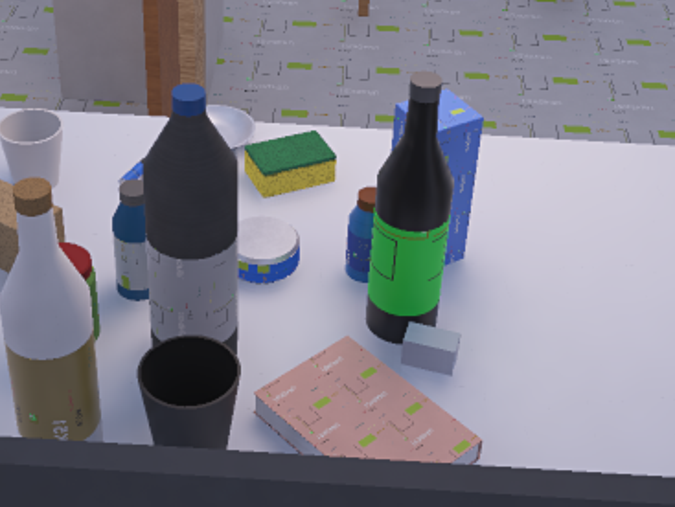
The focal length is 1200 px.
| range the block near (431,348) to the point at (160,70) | 5 ft |
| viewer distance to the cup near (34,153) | 5 ft |
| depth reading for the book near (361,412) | 4 ft |
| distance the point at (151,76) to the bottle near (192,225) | 5 ft |
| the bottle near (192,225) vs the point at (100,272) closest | the bottle near (192,225) |
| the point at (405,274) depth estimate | 4 ft |
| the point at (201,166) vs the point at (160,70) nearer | the point at (201,166) |
